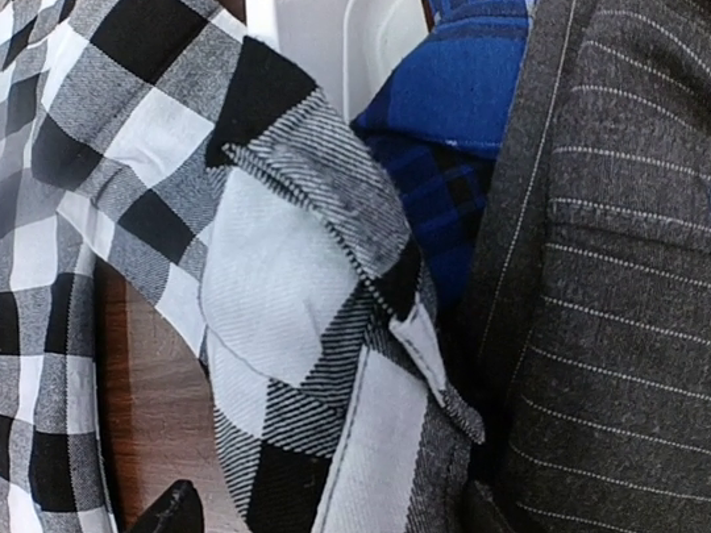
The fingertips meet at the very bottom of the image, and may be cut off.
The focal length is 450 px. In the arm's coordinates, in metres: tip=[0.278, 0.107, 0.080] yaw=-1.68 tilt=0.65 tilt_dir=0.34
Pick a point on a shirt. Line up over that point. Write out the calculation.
Shirt: at (103, 117)
Going straight down, the gripper lands at: (332, 508)
Error right in the image: about -0.118 m
Error up in the image: about 0.137 m
Image right, in the arm's axes = (cos(yaw), sin(yaw)) = (cos(-1.68), sin(-1.68)) = (-0.109, -0.994)
Image up, in the arm's axes = (-sin(yaw), cos(yaw)) = (0.994, -0.109)
Move = error right * image right + error up * image up = -0.118 * (-0.109, -0.994) + 0.137 * (0.994, -0.109) = (0.149, 0.102) m
New position = tip + move = (0.278, 0.107) + (0.149, 0.102) = (0.427, 0.209) m
Length of the move = sqrt(0.149^2 + 0.102^2) = 0.181 m
Lined up to begin with (within 0.02 m)? 0.181 >= 0.02, so no
